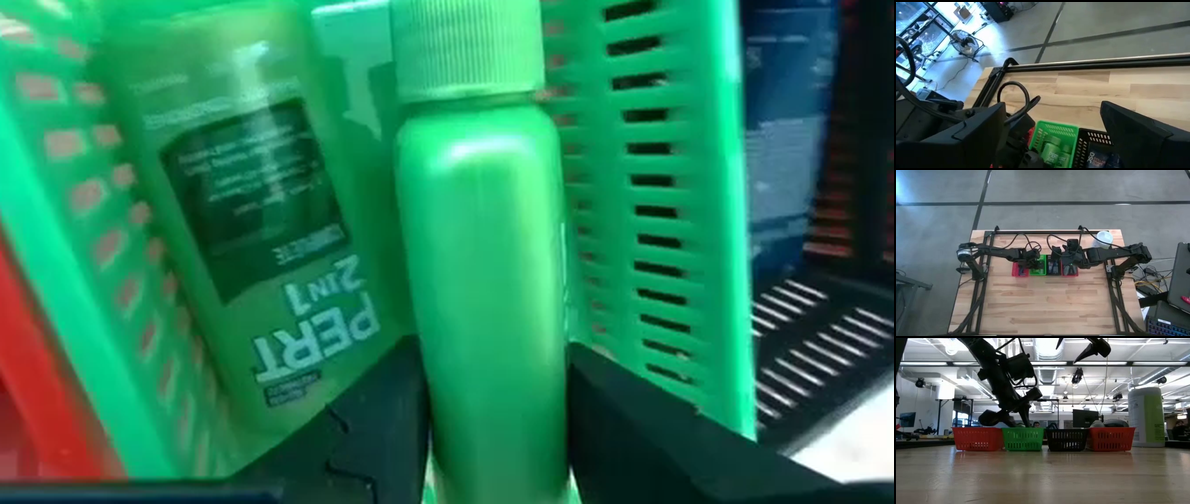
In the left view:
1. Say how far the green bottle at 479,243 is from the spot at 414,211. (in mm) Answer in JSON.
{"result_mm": 11}
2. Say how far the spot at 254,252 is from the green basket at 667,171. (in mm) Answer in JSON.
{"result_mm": 90}
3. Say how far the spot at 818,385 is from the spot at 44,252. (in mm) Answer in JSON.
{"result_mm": 199}
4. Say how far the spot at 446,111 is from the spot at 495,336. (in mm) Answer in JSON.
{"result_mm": 33}
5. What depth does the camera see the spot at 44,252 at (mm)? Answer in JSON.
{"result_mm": 61}
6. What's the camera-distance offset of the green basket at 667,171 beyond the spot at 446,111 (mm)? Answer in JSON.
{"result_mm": 45}
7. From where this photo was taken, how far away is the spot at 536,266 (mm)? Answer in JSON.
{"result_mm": 82}
